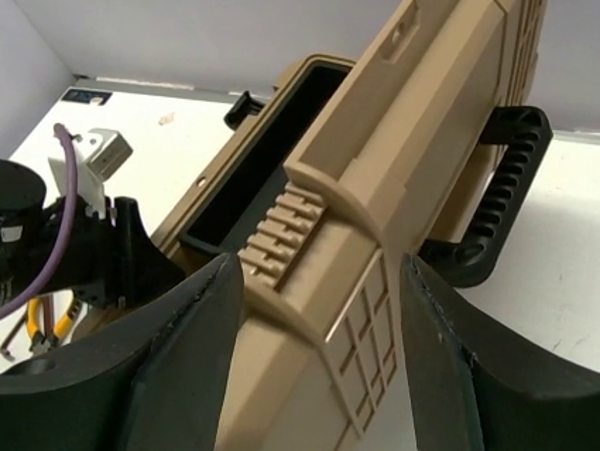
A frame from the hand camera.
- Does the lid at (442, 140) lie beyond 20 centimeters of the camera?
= Yes
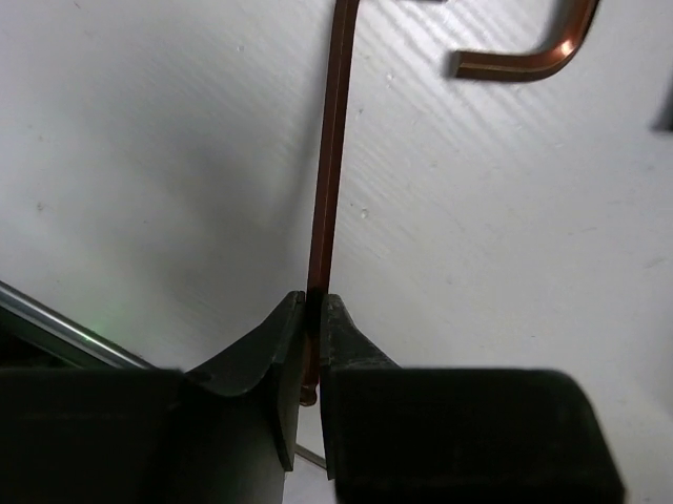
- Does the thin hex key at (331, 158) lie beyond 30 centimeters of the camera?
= No
